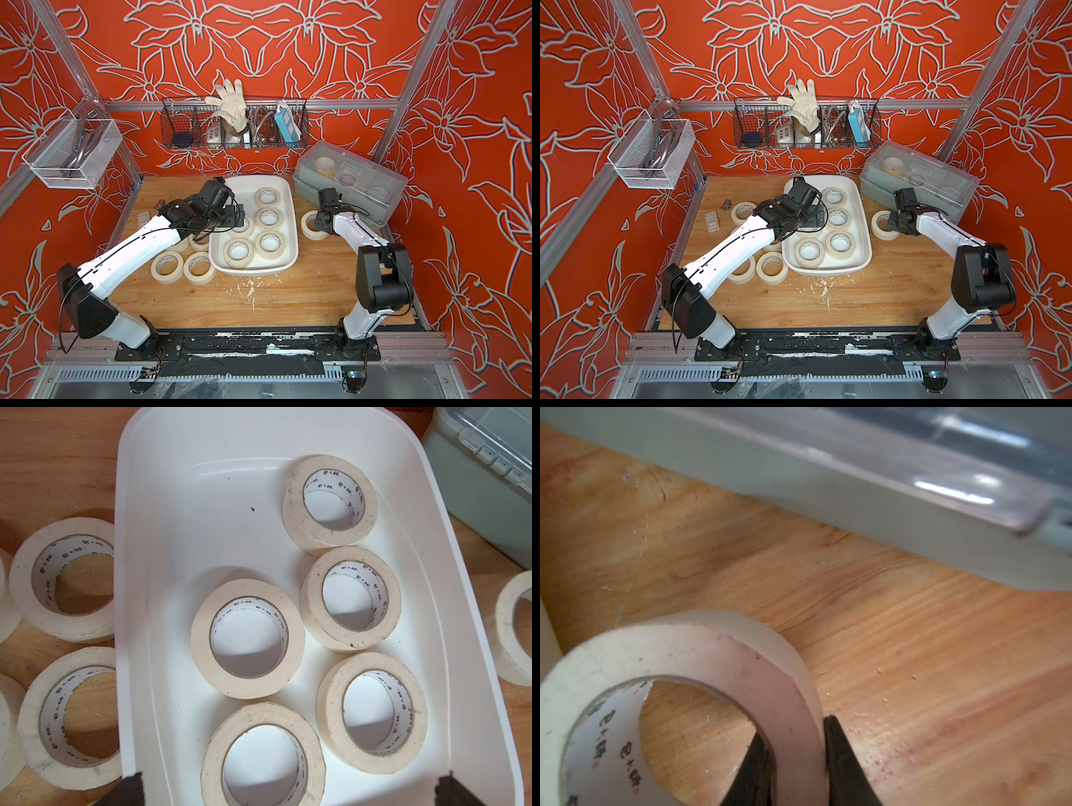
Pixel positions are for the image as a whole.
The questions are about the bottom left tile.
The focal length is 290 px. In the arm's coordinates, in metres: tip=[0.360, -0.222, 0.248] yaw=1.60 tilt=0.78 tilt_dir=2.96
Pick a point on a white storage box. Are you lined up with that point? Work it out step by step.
White storage box: pixel (201, 529)
Spot straight below the gripper: (240, 741)
Offset right in the picture ~ -0.056 m
Offset up in the picture ~ 0.226 m
Picture right, in the arm's axes = (cos(yaw), sin(yaw)) = (cos(1.60), sin(1.60)) = (-0.029, 1.000)
Picture up, in the arm's axes = (-sin(yaw), cos(yaw)) = (-1.000, -0.029)
Move = offset right * picture right + offset up * picture up = -0.056 * (-0.029, 1.000) + 0.226 * (-1.000, -0.029) = (-0.224, -0.063) m
New position = tip + move = (0.360, -0.222) + (-0.224, -0.063) = (0.136, -0.285) m
Distance to move = sqrt((-0.224)**2 + (-0.063)**2) = 0.233 m
Lined up (within 0.02 m)? 0.233 >= 0.02, so no
